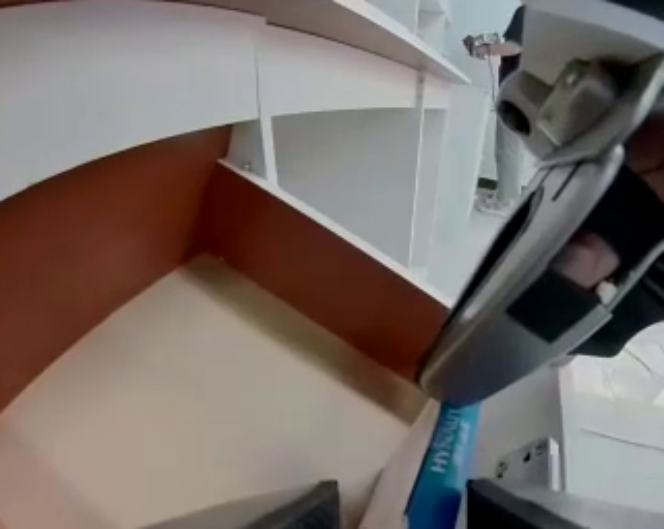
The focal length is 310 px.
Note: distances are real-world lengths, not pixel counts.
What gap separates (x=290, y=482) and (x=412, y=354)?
0.150 m

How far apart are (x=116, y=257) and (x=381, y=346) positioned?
0.747 feet

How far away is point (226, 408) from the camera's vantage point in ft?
0.688

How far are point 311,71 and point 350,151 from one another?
18.55 inches

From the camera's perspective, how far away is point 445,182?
1.485 metres

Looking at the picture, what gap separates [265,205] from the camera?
0.269 metres

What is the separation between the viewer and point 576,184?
0.068m

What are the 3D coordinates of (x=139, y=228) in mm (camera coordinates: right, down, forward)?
(-144, -31, 232)

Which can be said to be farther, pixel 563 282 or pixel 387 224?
pixel 387 224

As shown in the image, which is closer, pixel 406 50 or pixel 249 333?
pixel 249 333

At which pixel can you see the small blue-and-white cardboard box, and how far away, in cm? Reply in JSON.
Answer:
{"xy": [441, 474], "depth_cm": 8.3}

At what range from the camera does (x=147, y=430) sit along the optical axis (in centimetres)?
18.0

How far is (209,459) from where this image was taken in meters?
0.178

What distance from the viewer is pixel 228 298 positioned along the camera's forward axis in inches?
11.40

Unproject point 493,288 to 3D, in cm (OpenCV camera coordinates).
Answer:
(4.9, 0.6, 8.7)

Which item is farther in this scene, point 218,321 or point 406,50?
point 406,50

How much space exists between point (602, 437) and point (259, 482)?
786 millimetres

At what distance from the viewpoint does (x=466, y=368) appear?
0.317 feet
